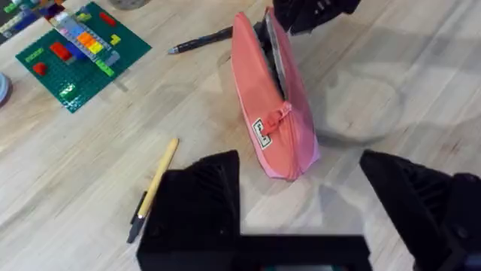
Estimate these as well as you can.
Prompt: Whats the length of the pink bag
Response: 7.4 inches.

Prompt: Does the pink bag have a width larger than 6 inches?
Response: No.

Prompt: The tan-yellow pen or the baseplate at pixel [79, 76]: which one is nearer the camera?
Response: The tan-yellow pen.

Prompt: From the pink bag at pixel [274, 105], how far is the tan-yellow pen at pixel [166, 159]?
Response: 6.6 inches.

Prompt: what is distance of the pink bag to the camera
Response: 12.0 inches.

